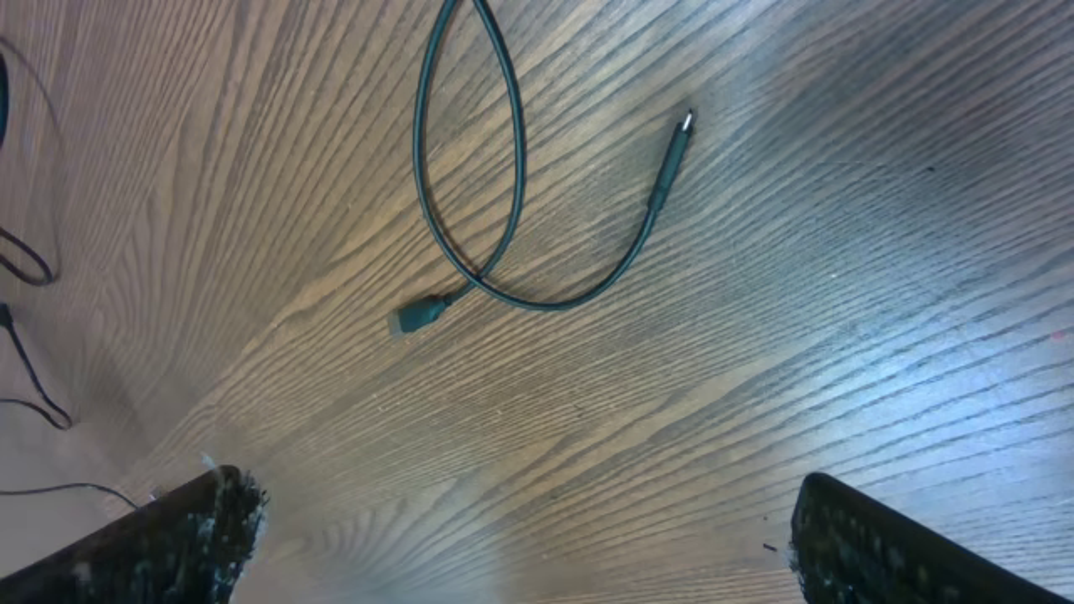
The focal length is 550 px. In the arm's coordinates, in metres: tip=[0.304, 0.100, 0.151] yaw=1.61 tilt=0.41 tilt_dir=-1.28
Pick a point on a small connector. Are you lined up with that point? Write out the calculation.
Small connector: at (423, 311)
Going straight down, the gripper lands at: (688, 202)
Gap right in the picture ~ -0.137 m
Gap up in the picture ~ -0.086 m
Picture right, in the arm's axes = (cos(yaw), sin(yaw)) = (cos(1.61), sin(1.61)) = (-0.039, 0.999)
Picture up, in the arm's axes = (-sin(yaw), cos(yaw)) = (-0.999, -0.039)
Move = gap right * picture right + gap up * picture up = -0.137 * (-0.039, 0.999) + (-0.086) * (-0.999, -0.039) = (0.091, -0.134) m
Target = tip + move = (0.304, 0.100) + (0.091, -0.134) = (0.395, -0.034) m
Distance to move = sqrt(0.091**2 + (-0.134)**2) = 0.162 m
Lined up (within 0.02 m)? 0.162 >= 0.02, so no
